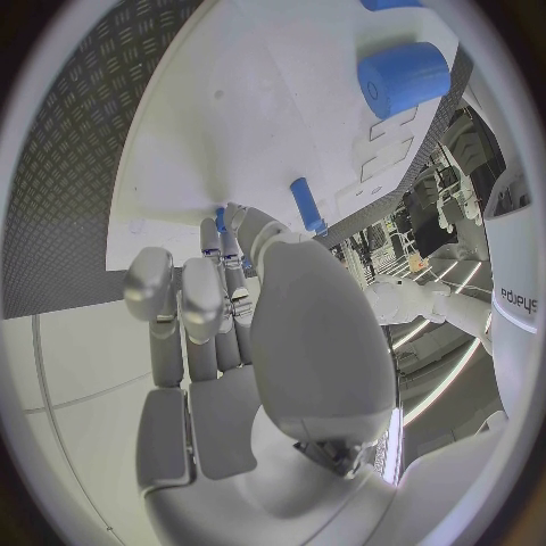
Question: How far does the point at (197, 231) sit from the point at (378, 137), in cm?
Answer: They're about 20.4 cm apart.

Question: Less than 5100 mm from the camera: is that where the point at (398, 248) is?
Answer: Yep

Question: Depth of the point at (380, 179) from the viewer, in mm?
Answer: The point at (380, 179) sits about 189 mm away.

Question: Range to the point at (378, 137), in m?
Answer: About 0.101 m.

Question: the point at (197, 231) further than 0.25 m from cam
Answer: Nope

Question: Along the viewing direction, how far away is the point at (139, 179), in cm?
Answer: 7.0 cm or so.

